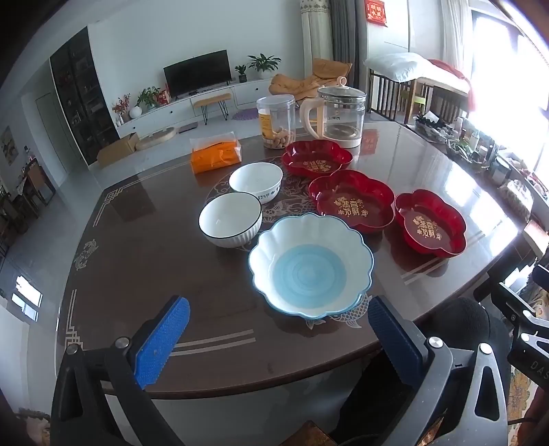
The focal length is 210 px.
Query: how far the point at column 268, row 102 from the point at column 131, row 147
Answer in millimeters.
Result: 2525 mm
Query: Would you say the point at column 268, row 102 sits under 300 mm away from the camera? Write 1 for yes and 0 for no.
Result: 0
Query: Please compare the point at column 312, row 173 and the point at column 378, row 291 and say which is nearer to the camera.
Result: The point at column 378, row 291
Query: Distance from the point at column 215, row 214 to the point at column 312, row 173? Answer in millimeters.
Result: 230 mm
